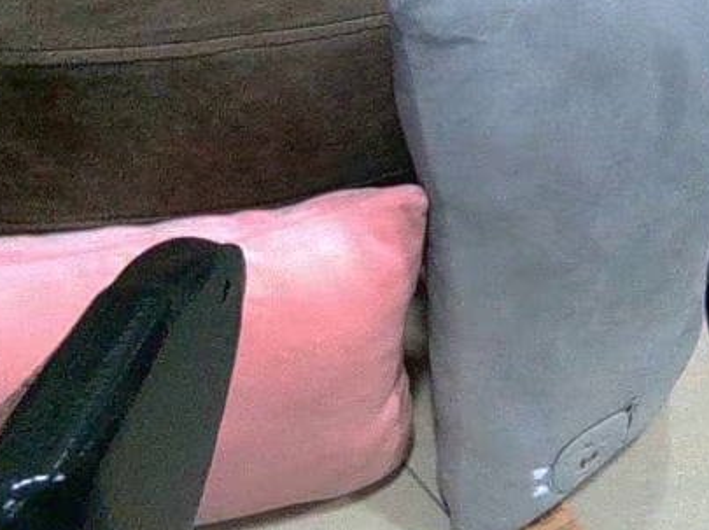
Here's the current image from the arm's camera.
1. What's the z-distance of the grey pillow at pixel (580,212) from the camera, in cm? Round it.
~37 cm.
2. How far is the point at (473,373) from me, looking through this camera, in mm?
~450 mm.
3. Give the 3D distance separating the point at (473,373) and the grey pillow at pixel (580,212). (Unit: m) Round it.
~0.13 m.
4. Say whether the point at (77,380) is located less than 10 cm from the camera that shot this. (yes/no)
Yes.
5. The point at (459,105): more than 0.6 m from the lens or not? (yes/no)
No.
